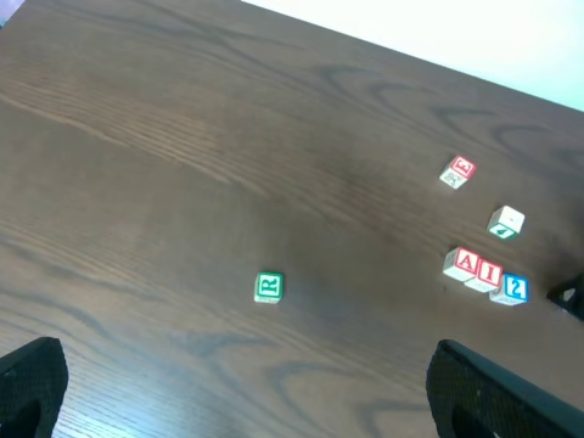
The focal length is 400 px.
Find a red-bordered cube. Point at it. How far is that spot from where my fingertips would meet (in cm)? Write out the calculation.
Where the fingertips would meet: pixel (239, 359), depth ≈ 9.5 cm
Red-bordered cube: pixel (486, 281), depth ≈ 49.3 cm
Ahead = object depth - fingertip depth = 49.3 - 9.5 = 39.8 cm
Right of the fingertips ≈ 30.5 cm
Down from the fingertips ≈ 4.5 cm
Total distance = √(ahead² + right² + down²) = √(39.8² + 30.5² + 4.5²) = 50.3 cm
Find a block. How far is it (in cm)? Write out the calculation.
Location: (458, 172)
Edges: (449, 185), (466, 160)
Apparent size = √((466 - 449)² + (185 - 160)²) = 30 px
Real size ≈ 4.1 cm
Distance = focal length · real size / apparent size = 400 · 4.1 / 30 = 54.7 cm
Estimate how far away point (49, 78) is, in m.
0.608
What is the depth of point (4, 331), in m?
0.463
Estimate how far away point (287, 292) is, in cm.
50.1
